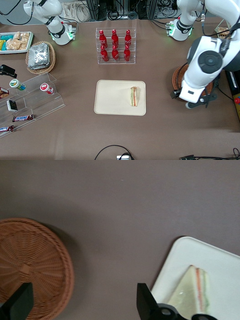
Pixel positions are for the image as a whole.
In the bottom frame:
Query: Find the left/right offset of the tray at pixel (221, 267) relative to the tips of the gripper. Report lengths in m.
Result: 0.324 m to the right.
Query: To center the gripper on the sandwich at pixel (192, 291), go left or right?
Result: Right.
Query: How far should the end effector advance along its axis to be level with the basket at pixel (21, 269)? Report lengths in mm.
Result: 324 mm.
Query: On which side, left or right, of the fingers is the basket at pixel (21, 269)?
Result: Left.
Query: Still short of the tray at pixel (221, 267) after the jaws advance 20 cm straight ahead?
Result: Yes.
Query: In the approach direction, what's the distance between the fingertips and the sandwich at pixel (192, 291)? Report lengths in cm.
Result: 22.9 cm.
